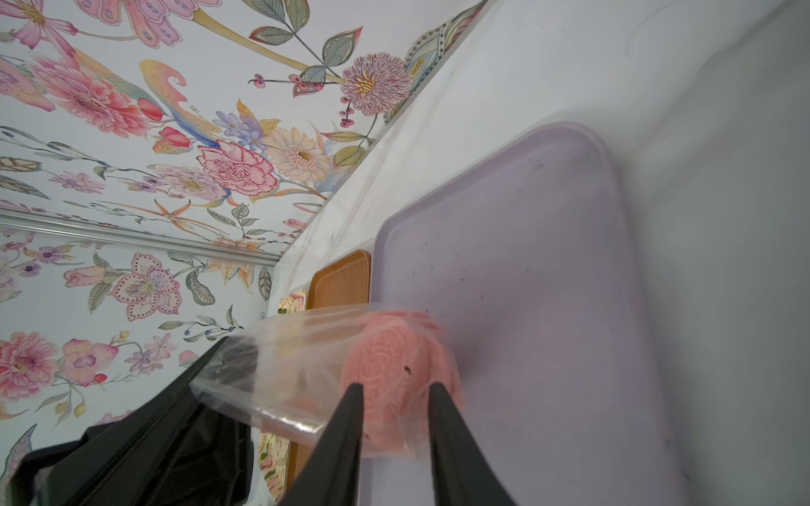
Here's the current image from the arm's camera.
- What's the along-axis gap between the gripper tips and the cookies near <386, 372> (cm)? Return JSON.
- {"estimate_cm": 1.0}
- sideways offset the cookies near <386, 372> vs gripper
Use cm. Return JSON. Use signs: + is right.
- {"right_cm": -0.4}
- Please tell me how far I should go up or down in the gripper frame to center on the cookies near <386, 372>. Use cm. Return JSON. Use signs: + is down.
- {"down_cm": -0.2}
